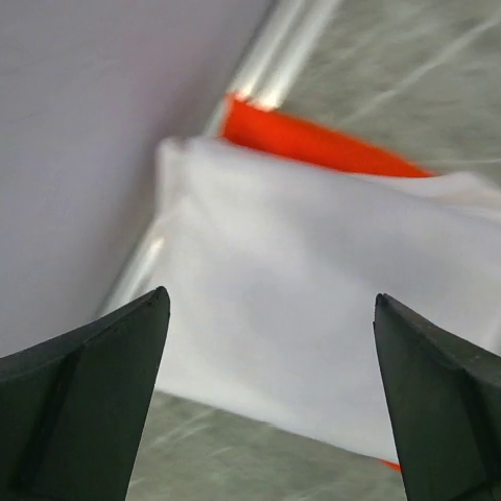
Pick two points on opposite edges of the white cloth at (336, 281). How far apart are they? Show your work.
Physical size ≈ 17.2 cm
Endpoints: (315, 439), (350, 176)
Apparent size = √((350 - 315)² + (439 - 176)²) = 265 px
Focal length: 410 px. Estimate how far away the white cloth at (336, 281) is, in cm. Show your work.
Depth = focal length · physical size / apparent size = 410 · 17.2 / 265 = 26.6 cm
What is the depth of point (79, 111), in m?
0.200
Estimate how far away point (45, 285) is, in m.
0.268
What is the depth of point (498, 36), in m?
0.277
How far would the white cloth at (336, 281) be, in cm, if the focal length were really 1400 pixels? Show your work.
Depth = focal length · physical size / apparent size = 1400 · 17.2 / 265 = 90.9 cm
